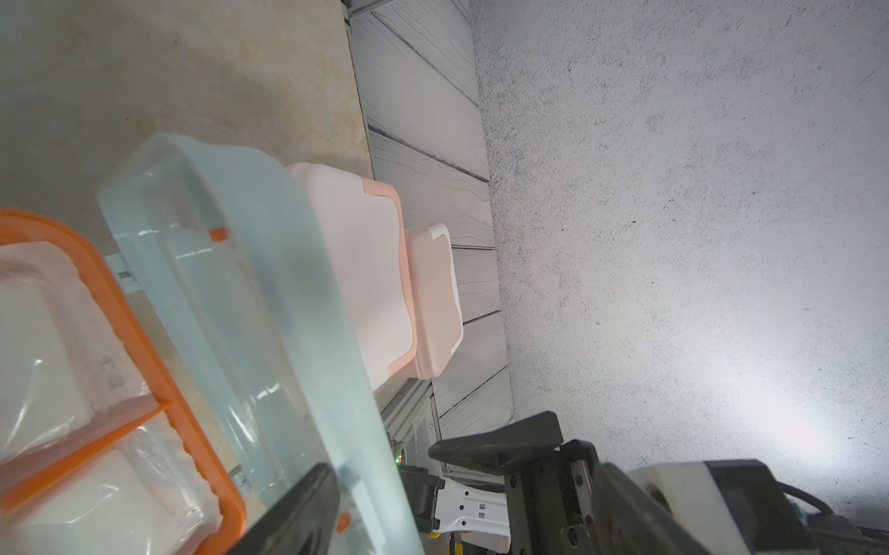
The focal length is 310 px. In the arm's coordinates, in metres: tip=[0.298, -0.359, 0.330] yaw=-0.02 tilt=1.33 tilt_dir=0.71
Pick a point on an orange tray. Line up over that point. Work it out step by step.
Orange tray: pixel (115, 309)
Going straight down, the gripper lands at: (78, 433)
Error right in the picture ≈ 0.000 m
Error up in the picture ≈ 0.059 m
Picture right, in the arm's axes = (cos(yaw), sin(yaw)) = (cos(-0.02), sin(-0.02)) = (1.000, -0.020)
Picture up, in the arm's axes = (-sin(yaw), cos(yaw)) = (0.020, 1.000)
Move = error right × picture right + error up × picture up = 0.000 × (1.000, -0.020) + 0.059 × (0.020, 1.000) = (0.001, 0.059) m
Goal = tip + move = (0.298, -0.359) + (0.001, 0.059) = (0.299, -0.300) m
Distance to move = √(0.001² + 0.059²) = 0.059 m
Lined up already (within 0.02 m)? 0.059 ≥ 0.02, so no
